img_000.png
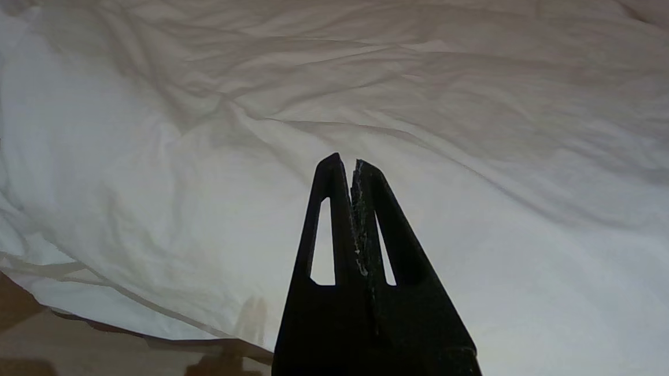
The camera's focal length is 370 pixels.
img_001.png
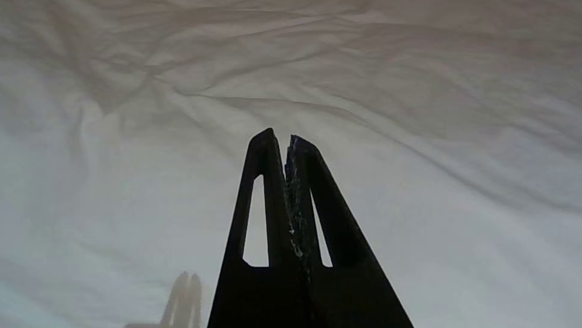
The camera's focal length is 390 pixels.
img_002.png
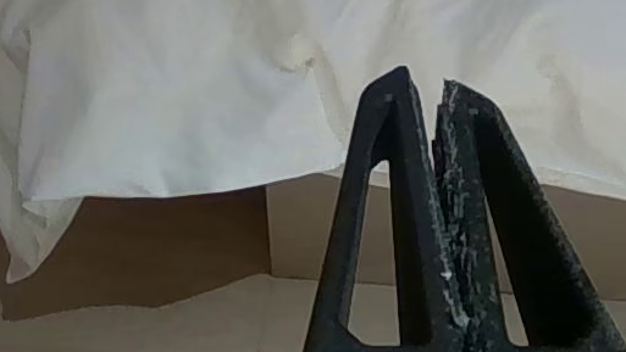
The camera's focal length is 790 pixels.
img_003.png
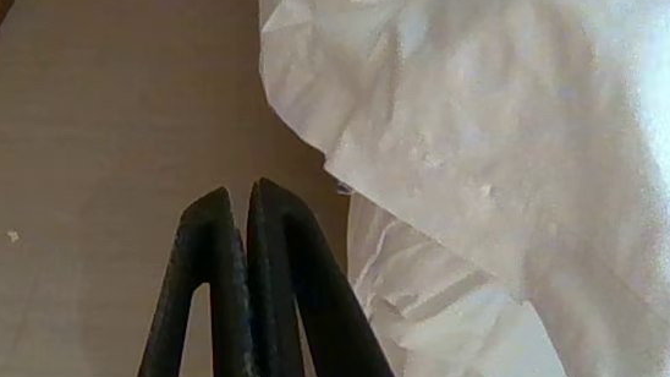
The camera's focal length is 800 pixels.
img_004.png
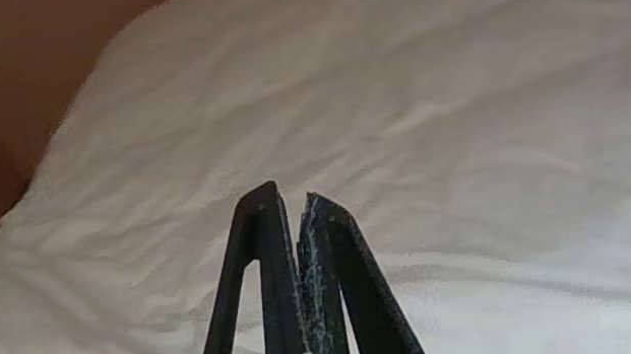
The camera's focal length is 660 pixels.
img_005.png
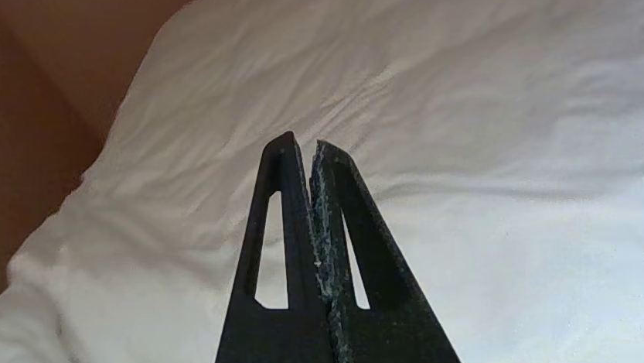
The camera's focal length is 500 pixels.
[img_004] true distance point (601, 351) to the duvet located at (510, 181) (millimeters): 207
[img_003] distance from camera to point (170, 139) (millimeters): 1380
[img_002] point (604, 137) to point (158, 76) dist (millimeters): 373
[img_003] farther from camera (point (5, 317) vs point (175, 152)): point (175, 152)
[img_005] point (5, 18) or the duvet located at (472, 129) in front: duvet located at (472, 129)
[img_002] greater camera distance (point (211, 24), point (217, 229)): point (217, 229)
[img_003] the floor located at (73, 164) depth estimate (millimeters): 1298
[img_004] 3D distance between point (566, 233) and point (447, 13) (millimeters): 600
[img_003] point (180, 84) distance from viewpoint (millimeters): 1508
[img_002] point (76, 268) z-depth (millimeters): 1054
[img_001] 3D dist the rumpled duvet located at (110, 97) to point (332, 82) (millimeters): 271
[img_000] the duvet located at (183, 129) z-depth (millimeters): 432
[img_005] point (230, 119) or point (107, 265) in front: point (107, 265)
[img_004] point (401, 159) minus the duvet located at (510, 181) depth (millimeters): 111
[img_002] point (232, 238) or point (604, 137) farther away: point (232, 238)
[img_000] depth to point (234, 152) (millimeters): 423
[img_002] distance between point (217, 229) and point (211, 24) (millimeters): 498
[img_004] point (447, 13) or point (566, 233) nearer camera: point (566, 233)
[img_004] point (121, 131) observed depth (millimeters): 1206
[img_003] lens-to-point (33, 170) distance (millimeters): 1276
